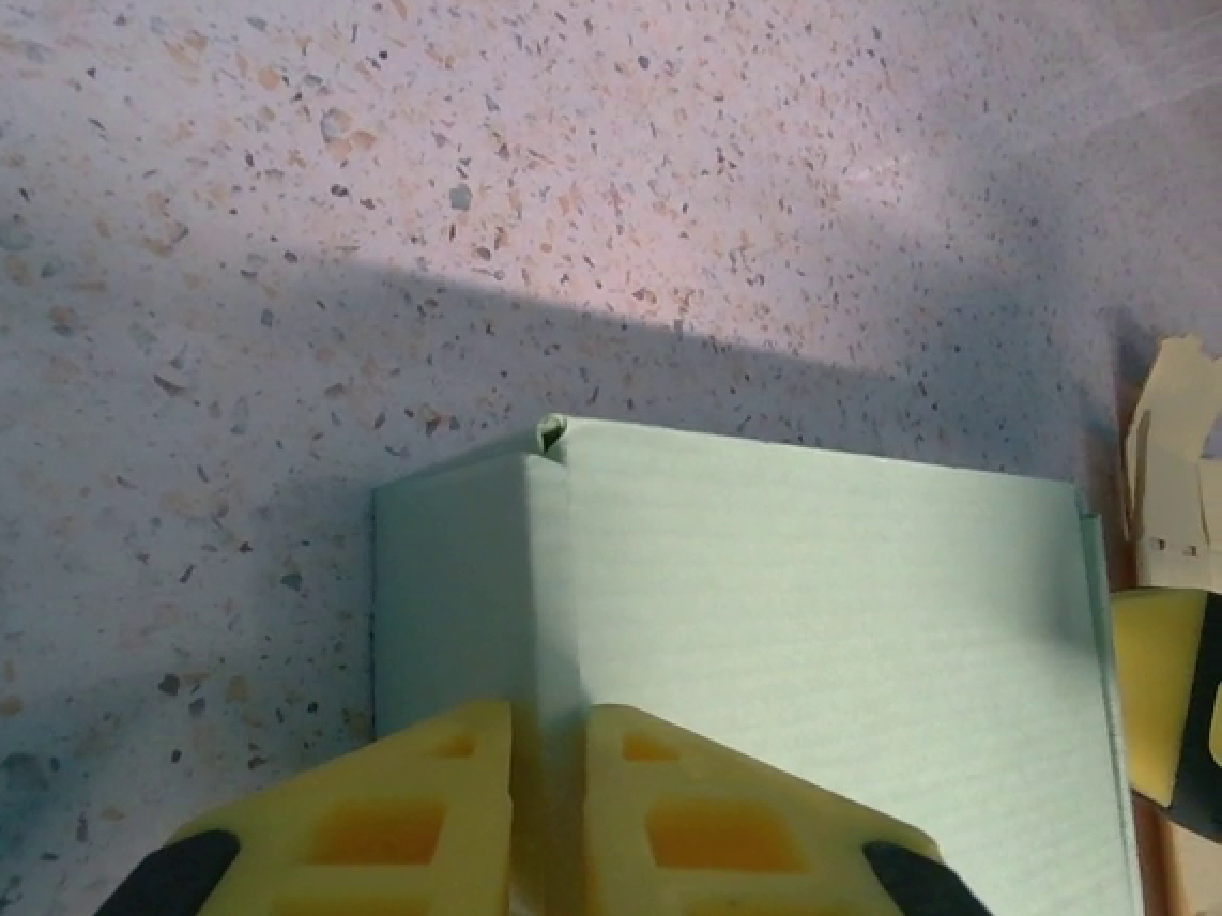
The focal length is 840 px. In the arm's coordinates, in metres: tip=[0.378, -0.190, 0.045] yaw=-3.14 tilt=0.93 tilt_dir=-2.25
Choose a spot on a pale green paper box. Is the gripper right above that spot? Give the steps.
Pale green paper box: pixel (876, 626)
Going straight down, the gripper lands at: (548, 750)
Offset right in the picture ≈ 0.059 m
Offset up in the picture ≈ 0.013 m
Picture right, in the arm's axes = (cos(yaw), sin(yaw)) = (cos(-3.14), sin(-3.14)) = (-1.000, -0.002)
Picture up, in the arm's axes = (-sin(yaw), cos(yaw)) = (0.002, -1.000)
Move = offset right * picture right + offset up * picture up = 0.059 * (-1.000, -0.002) + 0.013 * (0.002, -1.000) = (-0.059, -0.013) m
Target = tip + move = (0.378, -0.190) + (-0.059, -0.013) = (0.319, -0.203) m
Length of the move = sqrt((-0.059)^2 + (-0.013)^2) = 0.060 m
Lined up (within 0.02 m)? 0.060 >= 0.02, so no
